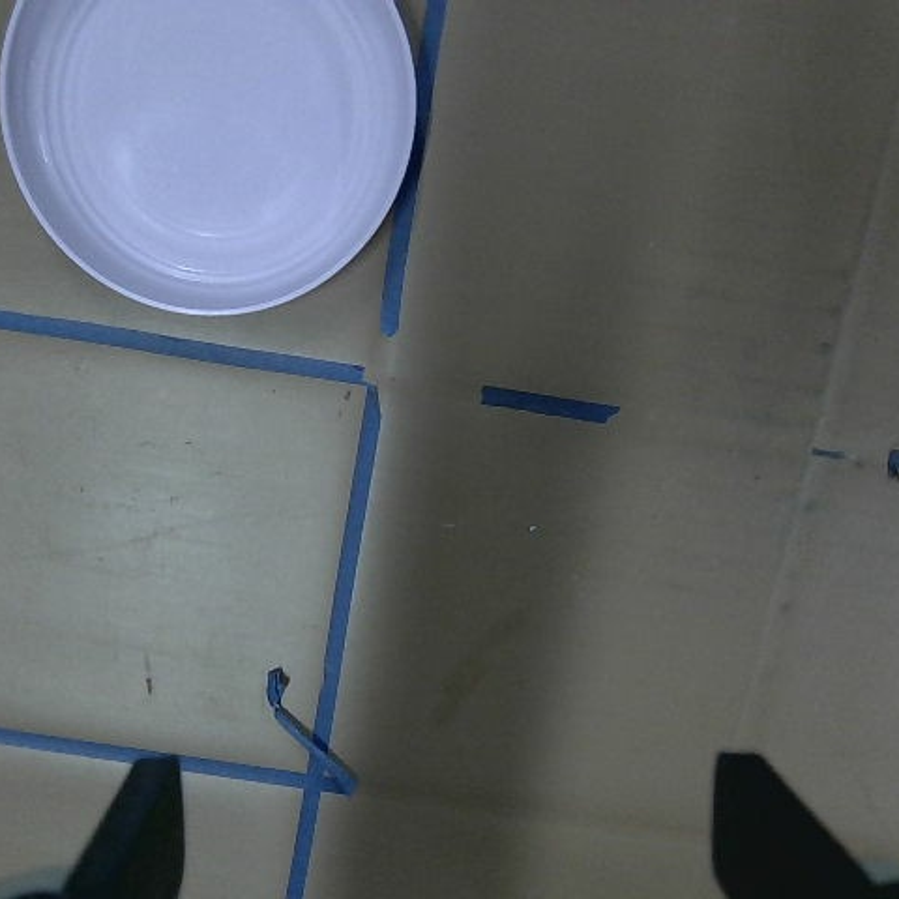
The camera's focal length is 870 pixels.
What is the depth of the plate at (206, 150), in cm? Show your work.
Actual size ≈ 19.3 cm
Opposite edges: (10, 157), (407, 157)
Apparent size = 407 − 10 = 397 px
Distance = focal length × actual size / apparent size = 870 × 19.3 / 397 = 42.3 cm
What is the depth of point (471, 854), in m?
0.515
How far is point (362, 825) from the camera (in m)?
0.512
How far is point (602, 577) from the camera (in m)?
0.481
